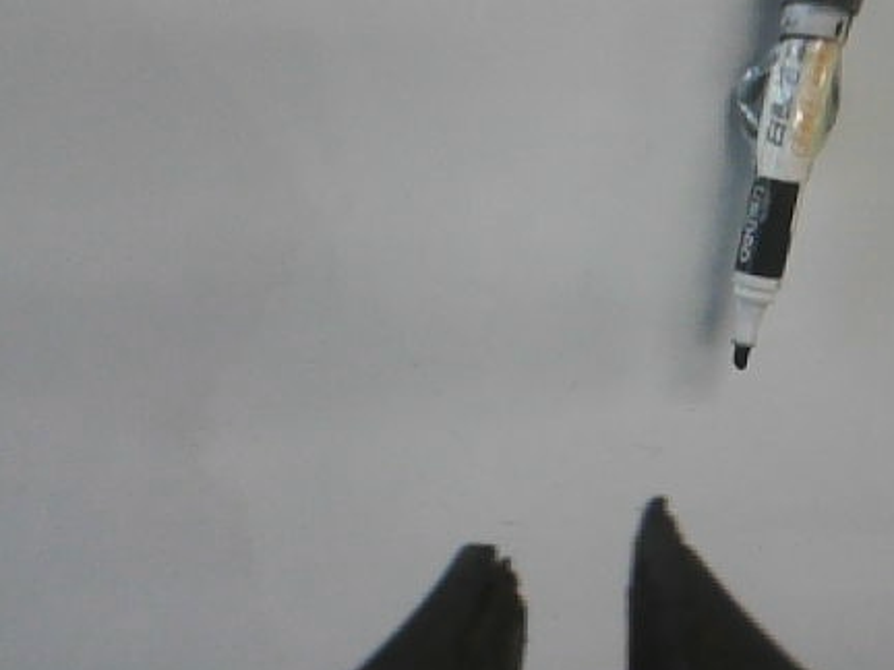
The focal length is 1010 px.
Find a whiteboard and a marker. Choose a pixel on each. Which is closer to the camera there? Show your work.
Whiteboard: pixel (323, 242), depth ~ 31.5 cm
Marker: pixel (783, 141), depth ~ 28.5 cm
Compare the depths: 28.5 < 31.5
Answer: marker
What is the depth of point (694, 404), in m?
0.335
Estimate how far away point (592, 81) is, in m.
0.300
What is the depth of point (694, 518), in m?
0.350
